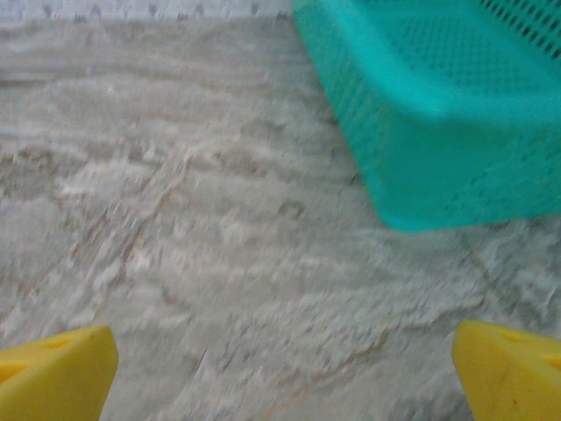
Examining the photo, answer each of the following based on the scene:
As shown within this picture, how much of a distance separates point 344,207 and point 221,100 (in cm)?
13.7

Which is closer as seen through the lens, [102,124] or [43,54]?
[102,124]

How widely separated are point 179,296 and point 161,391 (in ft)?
0.136

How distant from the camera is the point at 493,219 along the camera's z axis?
0.186 metres

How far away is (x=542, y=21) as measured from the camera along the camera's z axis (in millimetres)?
298

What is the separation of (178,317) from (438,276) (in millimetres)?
129

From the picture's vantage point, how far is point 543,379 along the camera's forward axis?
0.064 m

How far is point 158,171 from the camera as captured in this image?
0.217 metres

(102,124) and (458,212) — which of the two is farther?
(102,124)

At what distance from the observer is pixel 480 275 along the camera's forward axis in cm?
17.3

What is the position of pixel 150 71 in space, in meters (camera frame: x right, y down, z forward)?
(-0.113, -0.120, 0.294)

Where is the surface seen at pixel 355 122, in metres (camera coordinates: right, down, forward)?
(0.042, -0.050, 0.194)

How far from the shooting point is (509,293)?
167mm

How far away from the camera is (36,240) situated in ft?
0.598

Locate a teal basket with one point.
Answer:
(438, 88)

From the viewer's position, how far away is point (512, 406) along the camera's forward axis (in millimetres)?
73

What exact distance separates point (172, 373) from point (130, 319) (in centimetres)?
3.3

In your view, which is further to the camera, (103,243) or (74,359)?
(103,243)
